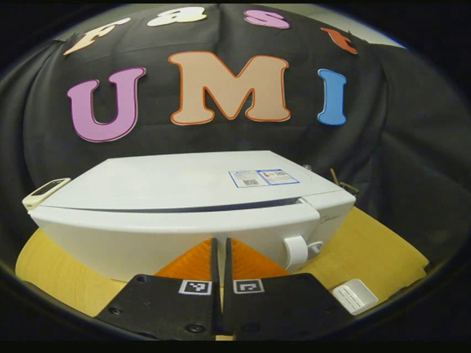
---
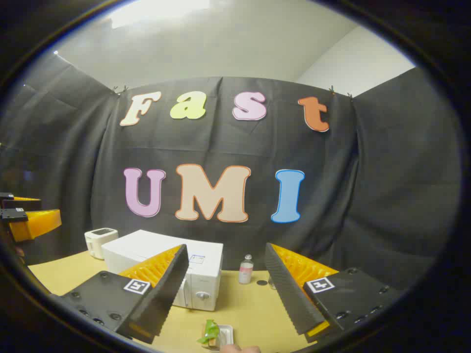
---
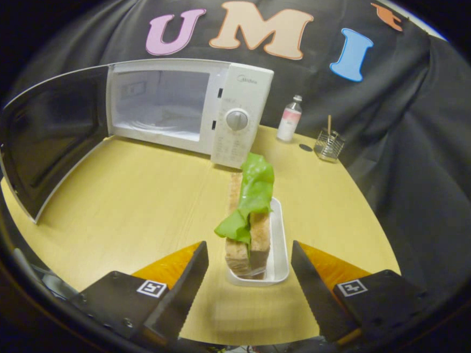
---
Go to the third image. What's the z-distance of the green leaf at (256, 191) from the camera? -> Approximately 6.4 in.
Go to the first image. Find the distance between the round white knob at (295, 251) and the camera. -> I'd estimate 6.2 in.
